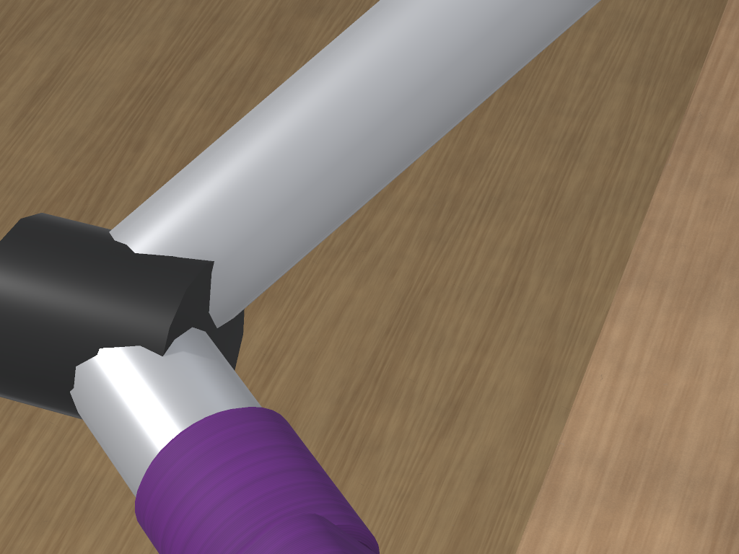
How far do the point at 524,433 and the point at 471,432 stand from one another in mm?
53

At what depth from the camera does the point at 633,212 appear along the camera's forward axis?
9.085 feet

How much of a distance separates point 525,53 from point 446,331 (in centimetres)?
179.7

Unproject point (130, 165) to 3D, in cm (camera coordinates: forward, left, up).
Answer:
(287.1, 28.2, 13.1)

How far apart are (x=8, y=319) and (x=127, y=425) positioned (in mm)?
59

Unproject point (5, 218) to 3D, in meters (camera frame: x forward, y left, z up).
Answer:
(2.794, 0.417, 0.067)

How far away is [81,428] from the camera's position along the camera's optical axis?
2.502 m

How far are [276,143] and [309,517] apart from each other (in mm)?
151

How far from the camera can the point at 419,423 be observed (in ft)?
8.183

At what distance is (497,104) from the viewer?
9.681 ft

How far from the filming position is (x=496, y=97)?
9.722 ft

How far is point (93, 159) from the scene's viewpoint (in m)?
2.884

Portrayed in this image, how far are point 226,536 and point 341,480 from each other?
5.607 feet

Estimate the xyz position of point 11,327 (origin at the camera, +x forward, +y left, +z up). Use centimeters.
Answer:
(79.1, 11.6, -1.7)

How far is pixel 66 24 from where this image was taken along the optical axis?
3123mm

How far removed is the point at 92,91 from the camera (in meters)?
2.999

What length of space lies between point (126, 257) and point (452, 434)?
1702 millimetres

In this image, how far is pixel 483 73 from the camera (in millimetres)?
811
